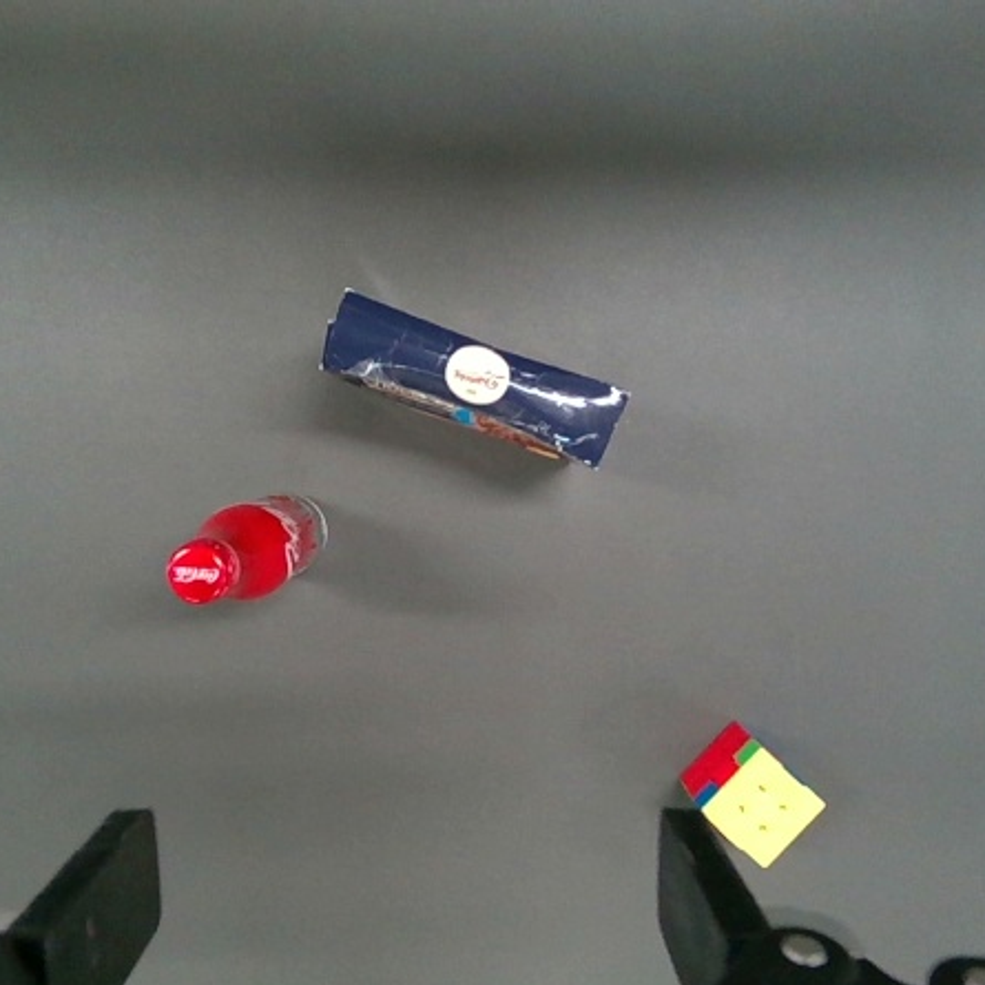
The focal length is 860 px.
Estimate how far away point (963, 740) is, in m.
0.582
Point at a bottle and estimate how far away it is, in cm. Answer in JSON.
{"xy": [257, 543], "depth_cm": 43.7}
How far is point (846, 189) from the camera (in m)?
0.550
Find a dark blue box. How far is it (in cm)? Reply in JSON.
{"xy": [554, 410], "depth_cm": 43.7}
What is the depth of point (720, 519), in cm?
56.9
